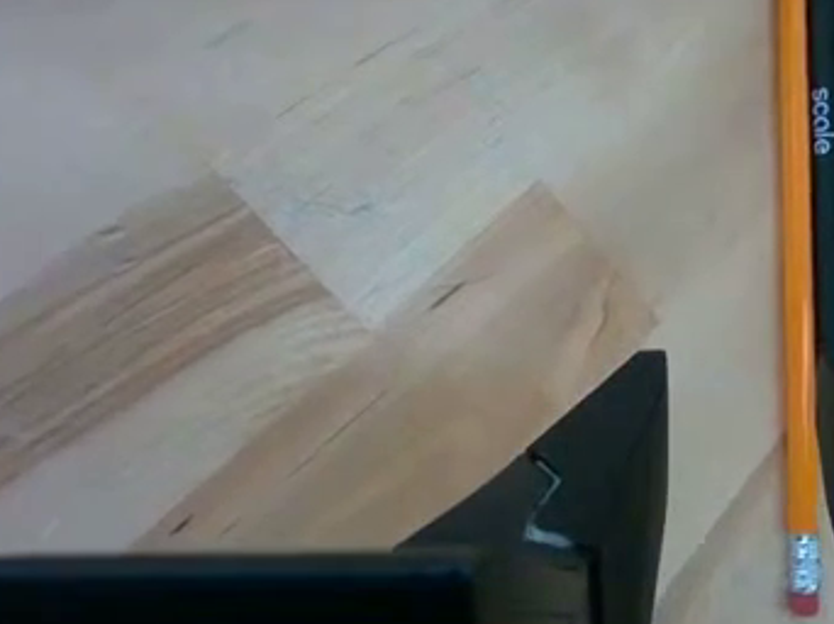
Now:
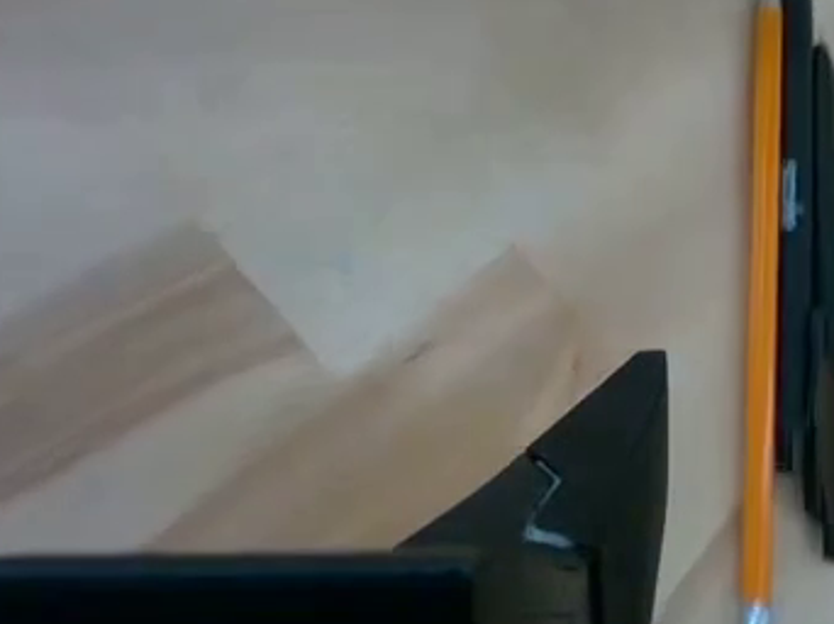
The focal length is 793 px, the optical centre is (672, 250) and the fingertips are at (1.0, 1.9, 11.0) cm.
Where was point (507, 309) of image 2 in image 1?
[536, 247]
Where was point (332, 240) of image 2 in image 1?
[351, 185]
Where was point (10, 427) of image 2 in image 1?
[45, 386]
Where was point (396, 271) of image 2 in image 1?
[419, 213]
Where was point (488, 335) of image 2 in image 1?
[517, 274]
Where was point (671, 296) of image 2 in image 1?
[703, 226]
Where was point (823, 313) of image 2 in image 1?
out of view
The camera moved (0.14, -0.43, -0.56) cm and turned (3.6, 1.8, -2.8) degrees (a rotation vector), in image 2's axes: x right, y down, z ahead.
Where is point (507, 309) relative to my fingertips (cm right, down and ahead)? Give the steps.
Same point in image 1: (536, 247)
Lens distortion: small
Corrected for the turn = (536, 247) rotated by (-3.6, -1.8, 2.8) degrees = (509, 290)
Disparity in y = 290 - 309 = -19 px
Pixels from centre = 290 - 250 = 40 px
Depth = (focal length · move down - pixels from centre · move ahead) / disparity = (793 · (-0.43) - 40 · (-0.56)) / (-19) = (-340.99 - (-22.4)) / (-19) = -318.59 / (-19) = 16.8 cm
Right of the camera = (x - centre x) · depth / focal length = (507 - 672) · 16.8 / 793 = -3.5 cm
Down from the camera = (y - centre y) · depth / focal length = (309 - 250) · 16.8 / 793 = 1.2 cm
Offset = (right, down, depth) - fingertips = (-3.5, 1.2, 16.8) - (1.0, 1.9, 11.0) = (-4.5, -0.7, 5.8) cm
Between the fingers? no
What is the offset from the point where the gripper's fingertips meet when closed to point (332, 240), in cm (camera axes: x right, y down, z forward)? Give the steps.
Same point in image 1: (351, 185)
Lens distortion: small
Corrected for the turn = (351, 185) rotated by (-3.6, -1.8, 2.8) degrees = (325, 218)
Disparity in y = 218 - 240 = -22 px
Pixels from centre = 218 - 250 = -32 px
Depth = (focal length · move down - pixels from centre · move ahead) / disparity = (793 · (-0.43) - (-32) · (-0.56)) / (-22) = (-340.99 - 17.92) / (-22) = -358.91 / (-22) = 16.3 cm
Right of the camera = (x - centre x) · depth / focal length = (332 - 672) · 16.3 / 793 = -7.0 cm
Down from the camera = (y - centre y) · depth / focal length = (240 - 250) · 16.3 / 793 = -0.2 cm
Offset = (right, down, depth) - fingertips = (-7.0, -0.2, 16.3) - (1.0, 1.9, 11.0) = (-8.0, -2.1, 5.3) cm
Between the fingers? no
